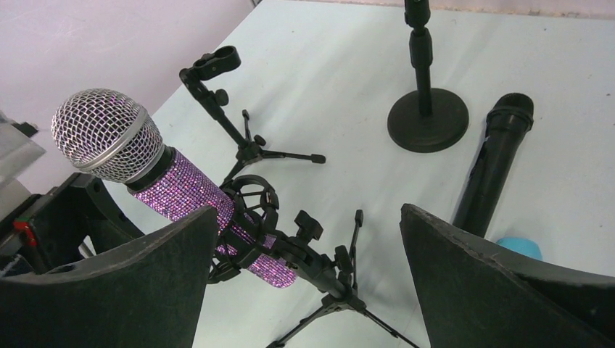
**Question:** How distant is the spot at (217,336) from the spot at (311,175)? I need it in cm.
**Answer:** 24.8 centimeters.

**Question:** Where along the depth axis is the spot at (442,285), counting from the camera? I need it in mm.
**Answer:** 104 millimeters.

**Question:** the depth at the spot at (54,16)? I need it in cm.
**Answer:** 57.9 centimeters.

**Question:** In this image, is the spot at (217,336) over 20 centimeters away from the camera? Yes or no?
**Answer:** Yes.

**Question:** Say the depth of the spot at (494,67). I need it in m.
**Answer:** 0.460 meters.

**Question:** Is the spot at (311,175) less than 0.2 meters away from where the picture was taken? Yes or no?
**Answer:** No.

